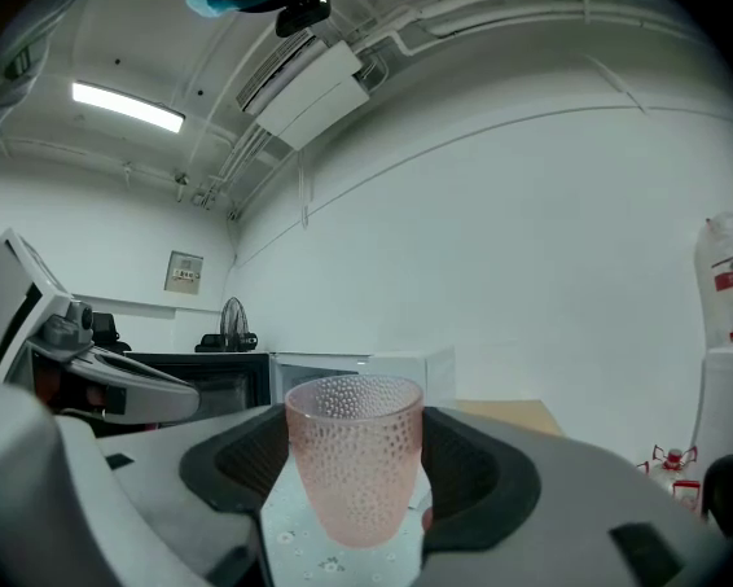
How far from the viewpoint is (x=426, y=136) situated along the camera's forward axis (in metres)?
1.098

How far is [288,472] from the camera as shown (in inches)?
11.35

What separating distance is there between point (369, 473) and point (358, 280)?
45.09 inches

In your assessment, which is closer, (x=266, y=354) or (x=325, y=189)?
(x=266, y=354)

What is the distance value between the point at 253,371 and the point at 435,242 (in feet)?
3.094

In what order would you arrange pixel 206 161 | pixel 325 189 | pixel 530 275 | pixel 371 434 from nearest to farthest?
pixel 371 434 < pixel 530 275 < pixel 325 189 < pixel 206 161

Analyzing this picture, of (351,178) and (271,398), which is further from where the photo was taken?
(351,178)

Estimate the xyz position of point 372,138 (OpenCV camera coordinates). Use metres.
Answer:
(0.060, -1.283, 1.396)

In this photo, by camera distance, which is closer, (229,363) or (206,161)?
(229,363)

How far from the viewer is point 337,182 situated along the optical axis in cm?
152.1

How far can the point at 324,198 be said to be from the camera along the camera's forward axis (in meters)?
1.557

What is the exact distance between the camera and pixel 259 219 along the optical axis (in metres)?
2.269

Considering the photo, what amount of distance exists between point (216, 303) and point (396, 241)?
263.2 cm

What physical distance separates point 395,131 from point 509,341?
156.9cm

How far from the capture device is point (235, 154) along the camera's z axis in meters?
1.717

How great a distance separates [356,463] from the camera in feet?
0.198

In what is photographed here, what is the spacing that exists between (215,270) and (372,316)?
2588 millimetres

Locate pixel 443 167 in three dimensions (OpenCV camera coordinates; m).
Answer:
(0.445, -0.726, 0.998)

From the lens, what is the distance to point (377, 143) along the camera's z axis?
4.410 ft

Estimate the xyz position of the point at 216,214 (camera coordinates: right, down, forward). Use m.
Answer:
(-2.261, -1.251, 2.442)

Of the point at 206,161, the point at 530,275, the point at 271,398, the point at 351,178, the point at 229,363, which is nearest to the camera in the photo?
the point at 229,363

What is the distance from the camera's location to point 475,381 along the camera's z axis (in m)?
0.728

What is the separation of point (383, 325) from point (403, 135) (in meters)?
1.345
